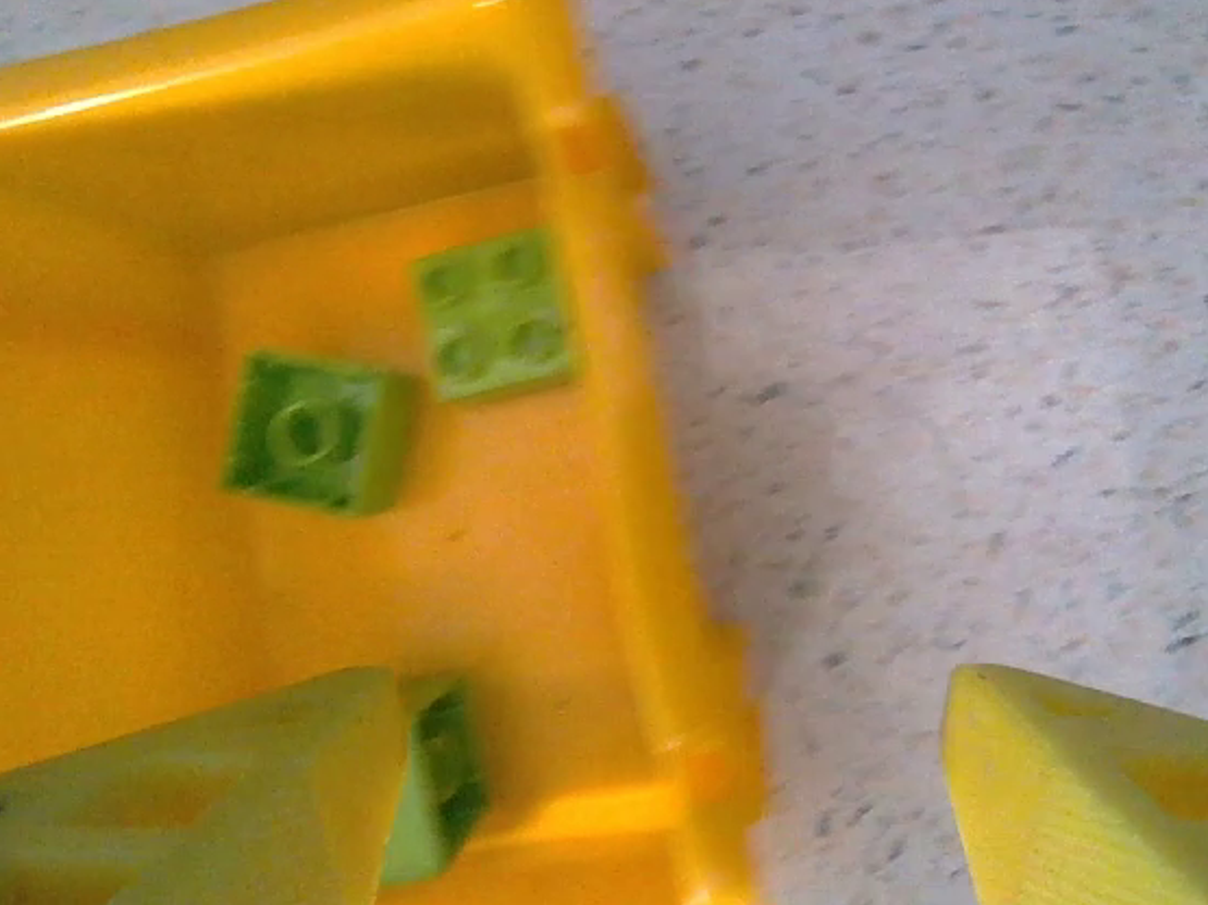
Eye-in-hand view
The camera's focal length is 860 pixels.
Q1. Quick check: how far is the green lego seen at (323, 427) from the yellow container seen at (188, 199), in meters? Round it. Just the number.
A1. 0.05

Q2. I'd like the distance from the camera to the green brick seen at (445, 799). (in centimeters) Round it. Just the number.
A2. 17

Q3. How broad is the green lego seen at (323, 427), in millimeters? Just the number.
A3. 36

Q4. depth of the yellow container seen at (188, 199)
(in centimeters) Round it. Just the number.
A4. 17

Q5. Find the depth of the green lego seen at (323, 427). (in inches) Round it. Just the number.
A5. 7

